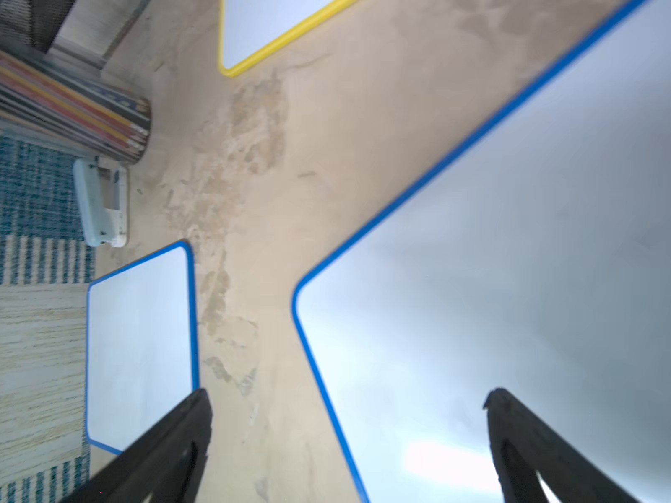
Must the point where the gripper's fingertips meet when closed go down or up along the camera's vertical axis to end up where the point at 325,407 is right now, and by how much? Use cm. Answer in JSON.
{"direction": "down", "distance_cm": 4.7}

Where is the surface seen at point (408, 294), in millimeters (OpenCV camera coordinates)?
(42, 23, 160)

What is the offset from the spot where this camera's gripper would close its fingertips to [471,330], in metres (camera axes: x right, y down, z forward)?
(0.063, -0.012, 0.044)

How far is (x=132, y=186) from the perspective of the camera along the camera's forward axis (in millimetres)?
403

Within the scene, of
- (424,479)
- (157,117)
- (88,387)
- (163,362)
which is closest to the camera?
(424,479)

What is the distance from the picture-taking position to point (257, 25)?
253mm

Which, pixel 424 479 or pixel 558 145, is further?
pixel 424 479

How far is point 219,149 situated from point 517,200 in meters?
0.26

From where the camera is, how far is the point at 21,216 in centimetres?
46.3

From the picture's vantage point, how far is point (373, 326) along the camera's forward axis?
17.2cm

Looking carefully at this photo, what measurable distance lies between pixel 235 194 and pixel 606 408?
275 millimetres

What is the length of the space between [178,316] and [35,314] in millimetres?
341

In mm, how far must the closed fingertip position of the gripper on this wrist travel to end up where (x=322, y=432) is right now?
114

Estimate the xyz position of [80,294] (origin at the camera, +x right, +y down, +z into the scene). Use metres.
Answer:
(-0.432, 0.068, 0.505)

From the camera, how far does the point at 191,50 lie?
1.084 ft

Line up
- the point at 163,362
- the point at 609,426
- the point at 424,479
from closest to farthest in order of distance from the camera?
the point at 609,426 → the point at 424,479 → the point at 163,362

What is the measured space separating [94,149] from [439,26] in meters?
0.41

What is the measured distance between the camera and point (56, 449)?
1.519ft

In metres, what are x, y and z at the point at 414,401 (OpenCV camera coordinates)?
(0.044, 0.077, 0.155)

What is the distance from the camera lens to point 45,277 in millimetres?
475

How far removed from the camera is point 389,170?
0.17 meters

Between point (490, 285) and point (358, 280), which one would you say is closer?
point (490, 285)

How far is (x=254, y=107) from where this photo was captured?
0.26m

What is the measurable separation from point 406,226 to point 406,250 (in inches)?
0.49

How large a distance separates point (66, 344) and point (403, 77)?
62.0 centimetres

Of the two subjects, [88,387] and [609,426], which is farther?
[88,387]

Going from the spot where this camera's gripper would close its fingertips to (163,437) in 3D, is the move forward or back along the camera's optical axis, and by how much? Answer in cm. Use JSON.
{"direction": "back", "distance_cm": 1.9}
